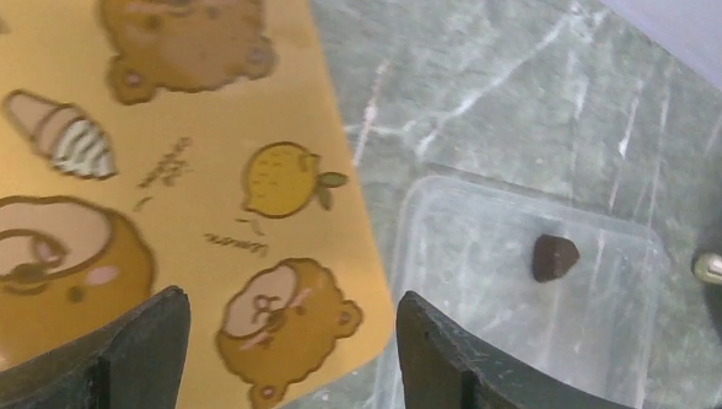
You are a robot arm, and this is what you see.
How far does the camera sit from point (x=521, y=188)? -> Roughly 14.7 in
How far does the camera sit from point (x=271, y=17)? -> Roughly 7.9 in
How far does the camera sit from point (x=271, y=59)? -> Roughly 8.0 in
How far does the camera sit from point (x=71, y=116)? -> Roughly 6.7 in
